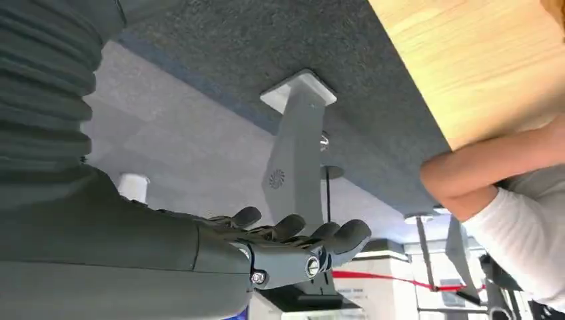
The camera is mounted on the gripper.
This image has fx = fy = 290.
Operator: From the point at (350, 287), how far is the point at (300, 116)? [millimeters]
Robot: Approx. 4537 mm
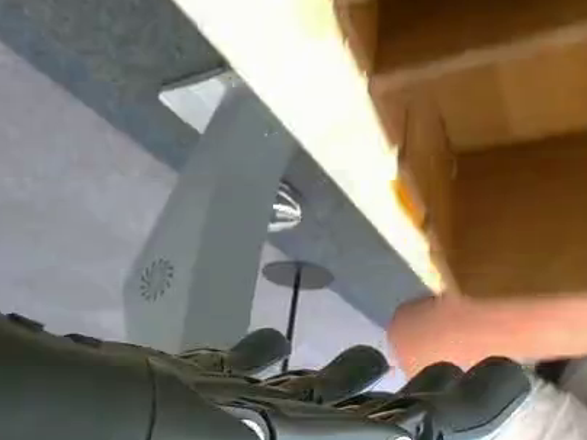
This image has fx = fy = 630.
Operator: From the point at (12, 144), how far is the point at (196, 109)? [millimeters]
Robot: Approx. 687 mm
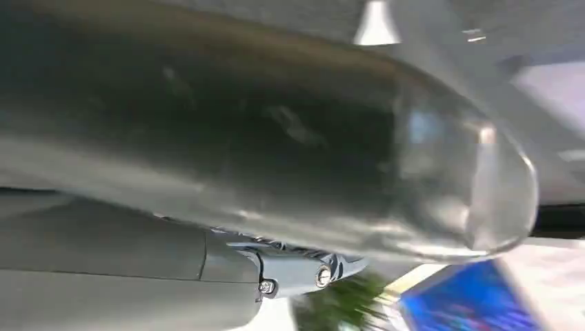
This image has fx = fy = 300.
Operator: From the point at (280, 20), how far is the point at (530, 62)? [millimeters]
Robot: Approx. 1671 mm
